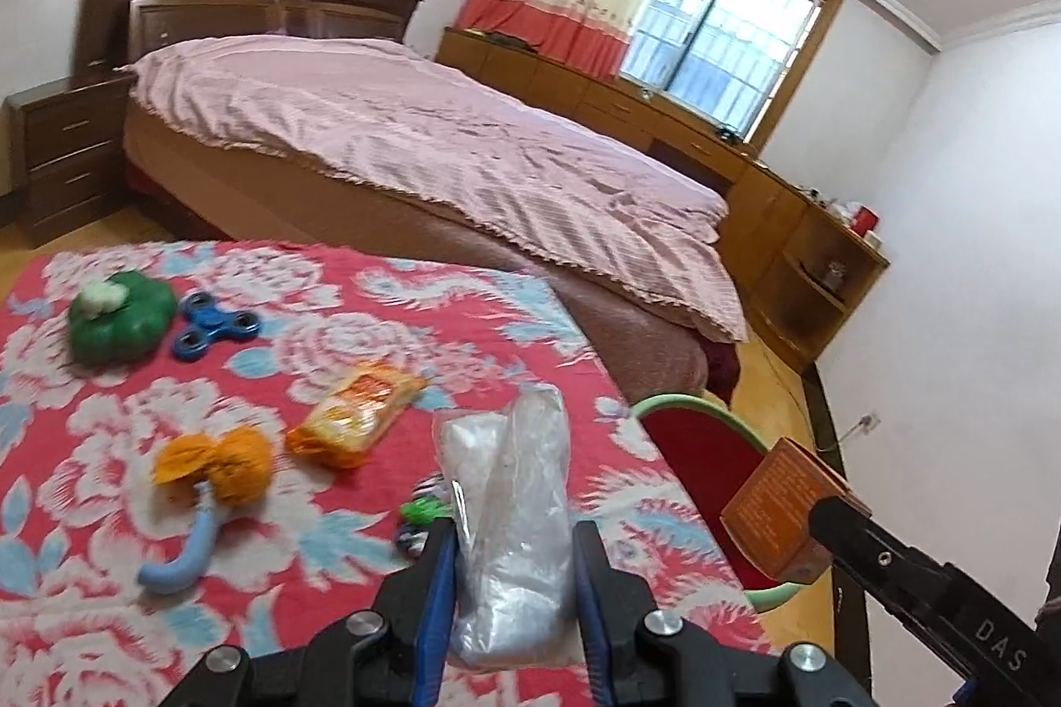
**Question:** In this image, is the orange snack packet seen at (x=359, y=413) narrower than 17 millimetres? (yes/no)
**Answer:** No.

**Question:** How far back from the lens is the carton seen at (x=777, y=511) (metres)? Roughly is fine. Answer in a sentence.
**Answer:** The camera is separated from the carton seen at (x=777, y=511) by 0.18 metres.

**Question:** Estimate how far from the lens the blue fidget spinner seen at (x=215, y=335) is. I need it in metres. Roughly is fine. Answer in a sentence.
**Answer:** The distance between the lens and the blue fidget spinner seen at (x=215, y=335) is 0.29 metres.

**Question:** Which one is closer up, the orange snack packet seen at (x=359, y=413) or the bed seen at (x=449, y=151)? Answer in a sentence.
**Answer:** Of the orange snack packet seen at (x=359, y=413) and the bed seen at (x=449, y=151), the shallower in depth is the orange snack packet.

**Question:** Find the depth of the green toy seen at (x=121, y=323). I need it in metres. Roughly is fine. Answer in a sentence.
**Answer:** From the lens, the green toy seen at (x=121, y=323) is about 0.23 metres away.

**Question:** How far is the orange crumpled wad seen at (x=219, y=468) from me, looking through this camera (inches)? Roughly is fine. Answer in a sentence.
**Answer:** The z-distance from the camera to the orange crumpled wad seen at (x=219, y=468) is 8 inches.

